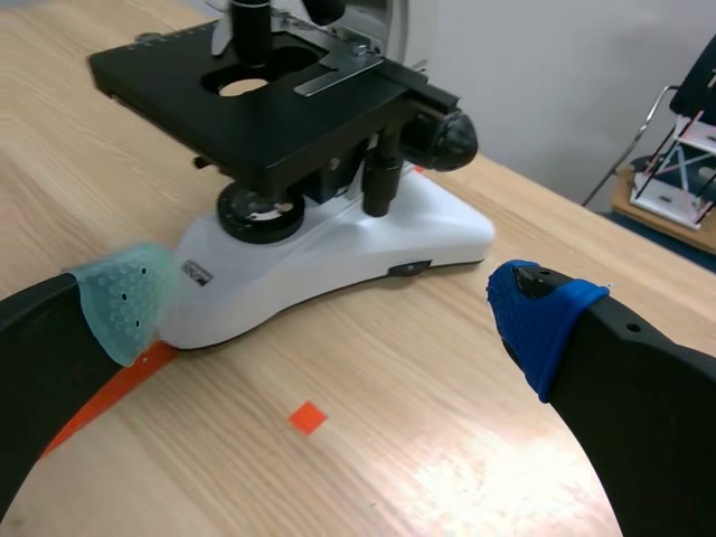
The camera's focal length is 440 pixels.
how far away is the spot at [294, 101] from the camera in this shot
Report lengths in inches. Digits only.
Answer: 9.0
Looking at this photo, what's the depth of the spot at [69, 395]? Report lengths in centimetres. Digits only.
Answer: 8.5
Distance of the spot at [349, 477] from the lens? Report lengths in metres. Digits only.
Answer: 0.284
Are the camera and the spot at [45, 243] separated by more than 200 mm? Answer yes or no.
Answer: Yes
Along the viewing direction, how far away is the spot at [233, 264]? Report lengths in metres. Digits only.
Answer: 0.307
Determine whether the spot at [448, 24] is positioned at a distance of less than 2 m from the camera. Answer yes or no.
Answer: Yes
